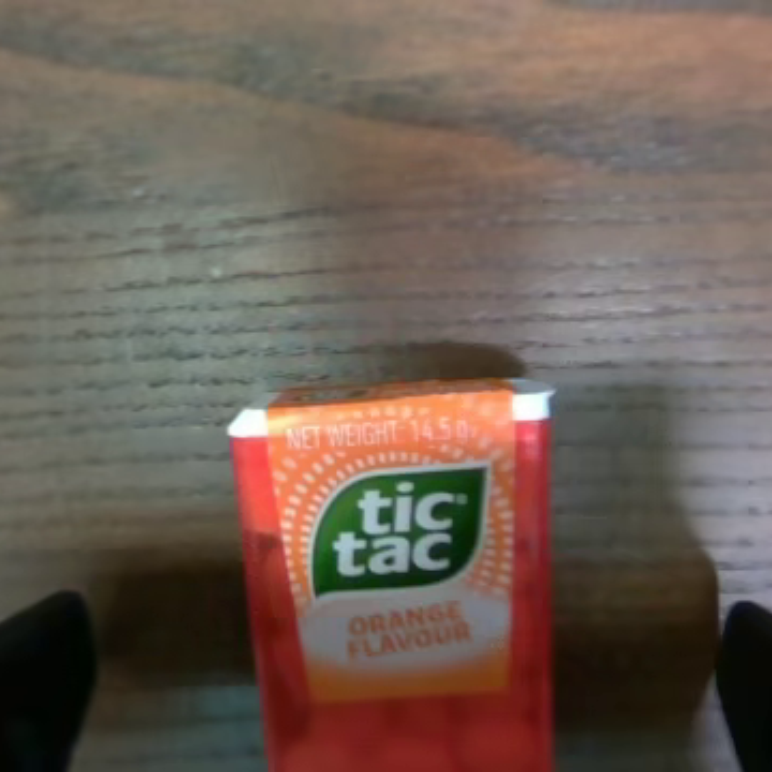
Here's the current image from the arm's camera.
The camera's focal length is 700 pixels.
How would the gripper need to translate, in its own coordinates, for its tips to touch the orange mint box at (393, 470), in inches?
0.0 inches right; 1.2 inches up; 0.1 inches back

